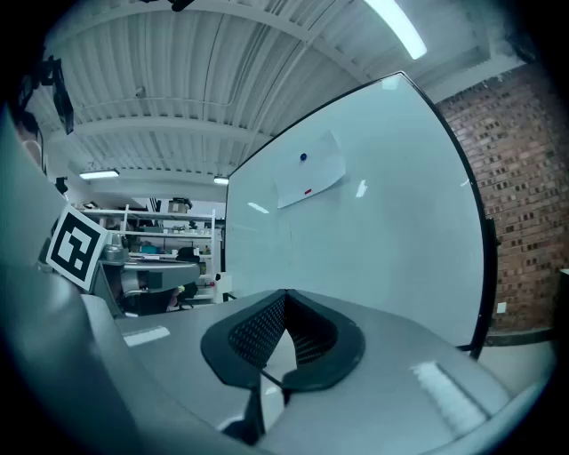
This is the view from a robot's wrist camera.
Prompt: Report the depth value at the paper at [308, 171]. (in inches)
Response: ~18.4 inches

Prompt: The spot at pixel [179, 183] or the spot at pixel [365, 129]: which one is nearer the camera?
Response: The spot at pixel [365, 129]

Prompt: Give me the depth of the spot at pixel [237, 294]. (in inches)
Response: ~27.6 inches

